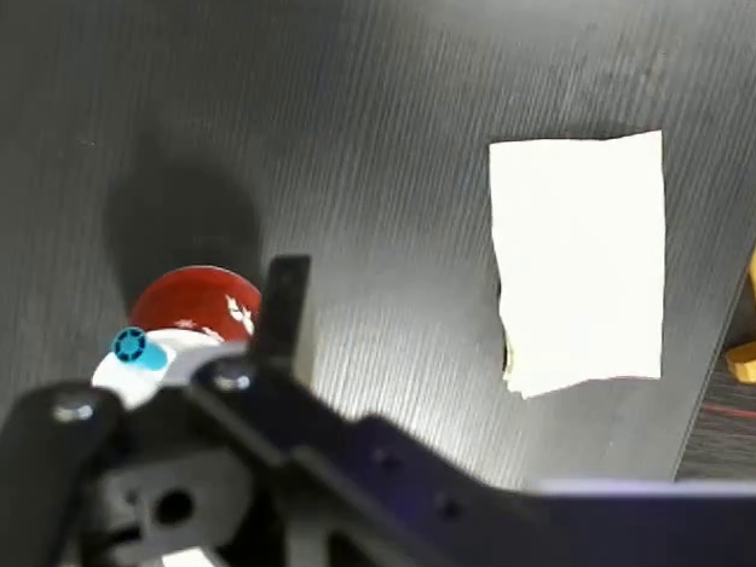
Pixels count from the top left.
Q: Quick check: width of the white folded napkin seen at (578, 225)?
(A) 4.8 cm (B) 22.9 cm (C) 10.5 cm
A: C
